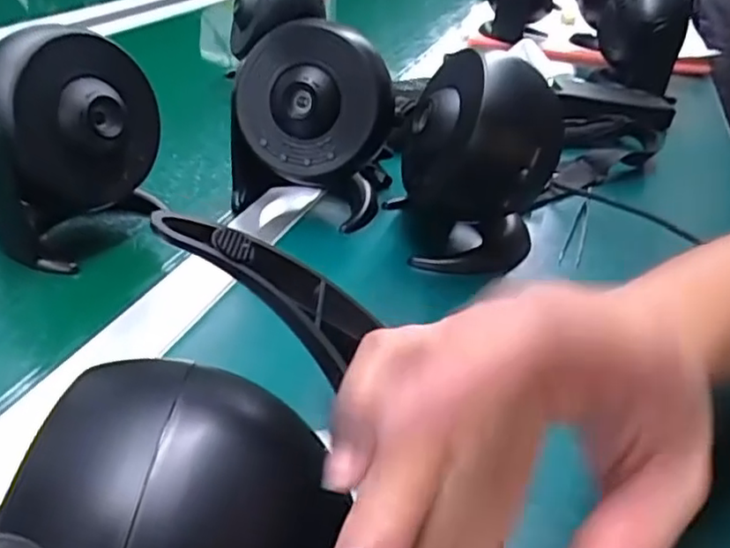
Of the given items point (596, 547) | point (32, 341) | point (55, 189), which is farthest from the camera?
point (55, 189)

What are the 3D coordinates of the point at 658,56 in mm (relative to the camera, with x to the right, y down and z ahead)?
(369, -274, 839)

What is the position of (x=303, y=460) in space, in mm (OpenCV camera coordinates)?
(-16, 50, 174)

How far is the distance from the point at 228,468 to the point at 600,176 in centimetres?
51.7

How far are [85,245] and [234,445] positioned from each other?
0.327 m

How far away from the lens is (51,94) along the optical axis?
39.1 centimetres

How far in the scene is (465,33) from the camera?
3.453ft

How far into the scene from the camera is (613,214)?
0.505m

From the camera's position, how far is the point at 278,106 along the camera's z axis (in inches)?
18.13

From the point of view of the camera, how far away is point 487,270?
0.456 meters

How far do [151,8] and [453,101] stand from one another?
835 millimetres

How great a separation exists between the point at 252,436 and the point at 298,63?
0.337 meters

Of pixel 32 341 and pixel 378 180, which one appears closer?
pixel 32 341

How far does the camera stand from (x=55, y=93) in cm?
39.2

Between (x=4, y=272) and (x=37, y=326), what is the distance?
6.2 centimetres

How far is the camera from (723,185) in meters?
1.099

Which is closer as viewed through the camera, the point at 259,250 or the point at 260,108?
the point at 259,250

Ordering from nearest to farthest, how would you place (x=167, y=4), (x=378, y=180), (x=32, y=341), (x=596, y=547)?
(x=596, y=547), (x=32, y=341), (x=378, y=180), (x=167, y=4)

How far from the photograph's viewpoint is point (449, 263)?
451mm

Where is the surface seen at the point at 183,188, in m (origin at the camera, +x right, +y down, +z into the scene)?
(-0.145, -0.068, 0.519)

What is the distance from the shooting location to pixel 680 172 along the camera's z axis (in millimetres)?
1076

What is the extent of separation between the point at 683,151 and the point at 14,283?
3.256 ft

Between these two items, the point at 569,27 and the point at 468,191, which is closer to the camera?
the point at 468,191
